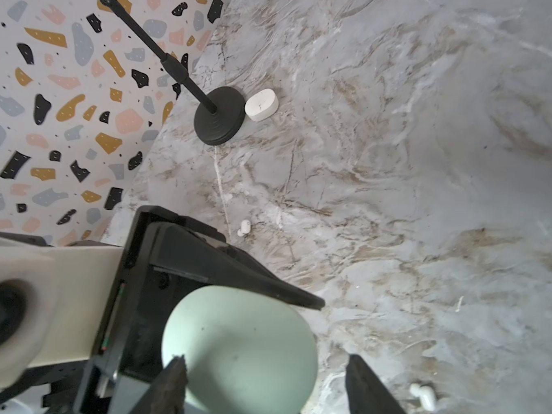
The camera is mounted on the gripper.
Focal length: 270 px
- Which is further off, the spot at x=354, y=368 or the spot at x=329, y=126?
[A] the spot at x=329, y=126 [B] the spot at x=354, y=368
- A
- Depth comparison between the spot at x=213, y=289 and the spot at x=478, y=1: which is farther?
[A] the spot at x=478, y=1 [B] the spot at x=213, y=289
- A
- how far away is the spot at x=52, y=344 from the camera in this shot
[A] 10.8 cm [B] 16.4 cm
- A
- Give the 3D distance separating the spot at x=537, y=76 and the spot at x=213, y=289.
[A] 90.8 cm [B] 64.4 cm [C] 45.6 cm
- C
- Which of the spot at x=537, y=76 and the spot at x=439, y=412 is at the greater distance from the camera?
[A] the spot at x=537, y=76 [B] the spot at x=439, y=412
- A
